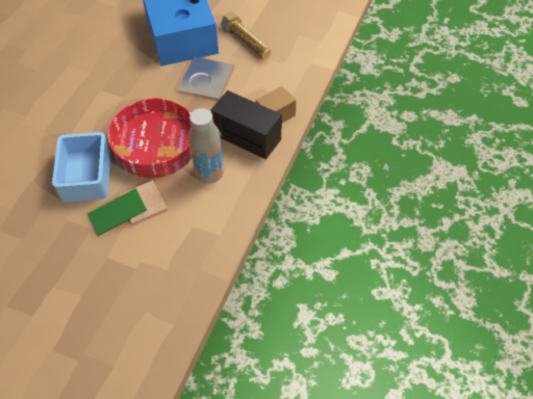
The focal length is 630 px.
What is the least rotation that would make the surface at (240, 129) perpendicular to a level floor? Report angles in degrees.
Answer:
4
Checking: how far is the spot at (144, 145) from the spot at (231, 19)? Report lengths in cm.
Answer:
29.7
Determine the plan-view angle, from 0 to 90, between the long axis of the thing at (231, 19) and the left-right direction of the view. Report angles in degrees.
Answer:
52
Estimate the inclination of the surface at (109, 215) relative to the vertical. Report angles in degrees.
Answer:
81
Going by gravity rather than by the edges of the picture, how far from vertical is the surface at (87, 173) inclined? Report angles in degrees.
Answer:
90
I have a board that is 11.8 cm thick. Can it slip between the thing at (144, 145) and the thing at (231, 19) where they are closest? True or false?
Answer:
true
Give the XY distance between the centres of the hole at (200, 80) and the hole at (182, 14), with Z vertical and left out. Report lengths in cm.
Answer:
10.2
